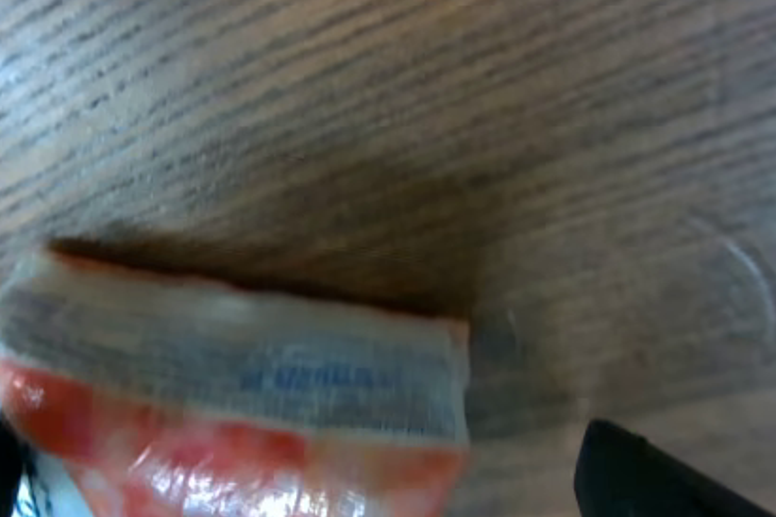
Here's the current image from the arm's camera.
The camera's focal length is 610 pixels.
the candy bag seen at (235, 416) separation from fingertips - 22 mm
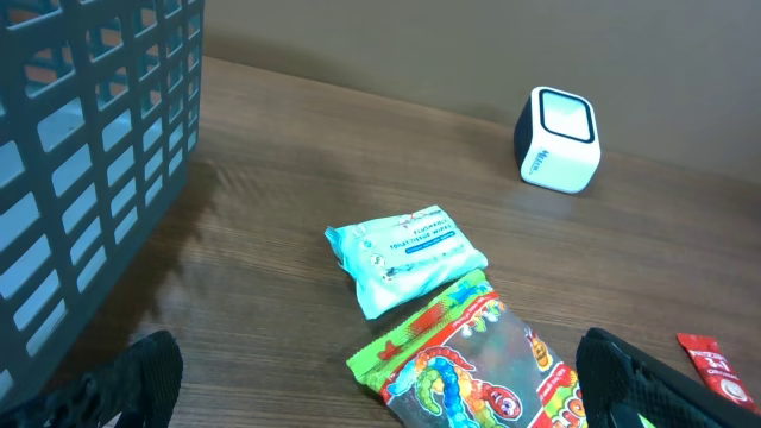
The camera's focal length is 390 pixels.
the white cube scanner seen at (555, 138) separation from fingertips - 440 mm
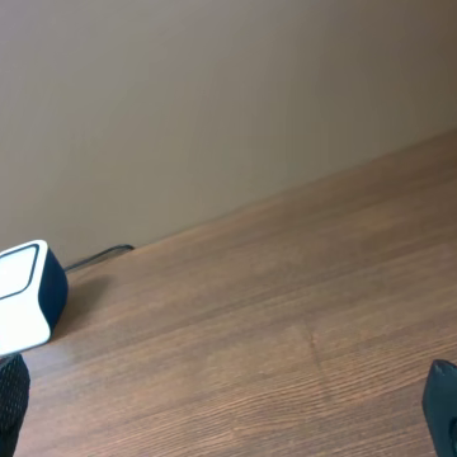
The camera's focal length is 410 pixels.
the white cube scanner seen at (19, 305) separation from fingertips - 444 mm
